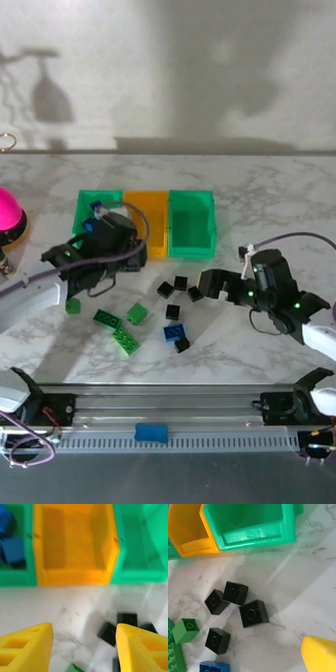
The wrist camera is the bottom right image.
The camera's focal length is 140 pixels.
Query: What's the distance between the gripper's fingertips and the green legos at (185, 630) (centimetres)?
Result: Looks like 18 cm.
